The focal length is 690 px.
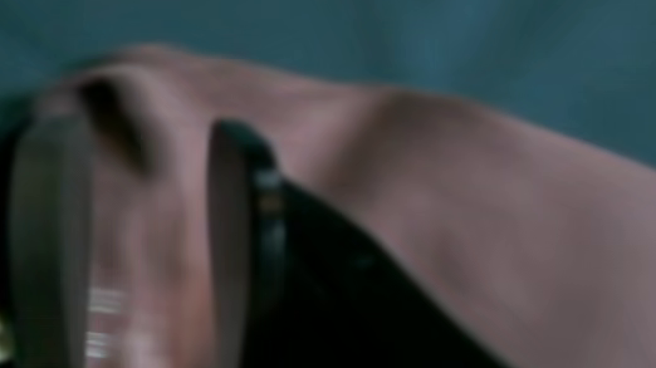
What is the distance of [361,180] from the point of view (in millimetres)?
223

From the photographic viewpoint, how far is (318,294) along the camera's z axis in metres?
0.078

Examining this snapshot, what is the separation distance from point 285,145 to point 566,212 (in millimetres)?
82

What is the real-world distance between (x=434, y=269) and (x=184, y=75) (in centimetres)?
10.2

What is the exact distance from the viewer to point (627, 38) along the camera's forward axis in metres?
0.240

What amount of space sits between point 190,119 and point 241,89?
2.1cm

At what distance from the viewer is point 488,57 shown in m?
0.238

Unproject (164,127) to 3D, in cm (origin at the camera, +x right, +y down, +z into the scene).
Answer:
(-5.3, -1.8, 21.9)

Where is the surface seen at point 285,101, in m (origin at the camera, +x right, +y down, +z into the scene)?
(-0.015, -0.027, 0.231)

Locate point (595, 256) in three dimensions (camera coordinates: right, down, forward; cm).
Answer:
(7.1, 2.1, 21.8)

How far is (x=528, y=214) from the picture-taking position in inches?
8.71

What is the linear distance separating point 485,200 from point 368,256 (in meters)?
0.144

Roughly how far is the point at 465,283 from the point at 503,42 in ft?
0.259

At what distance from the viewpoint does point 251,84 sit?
0.234 m

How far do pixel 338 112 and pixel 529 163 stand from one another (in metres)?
0.057

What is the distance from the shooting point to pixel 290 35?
0.241 m

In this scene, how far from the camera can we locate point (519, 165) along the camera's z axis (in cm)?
22.5

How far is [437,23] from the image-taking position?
0.794 feet
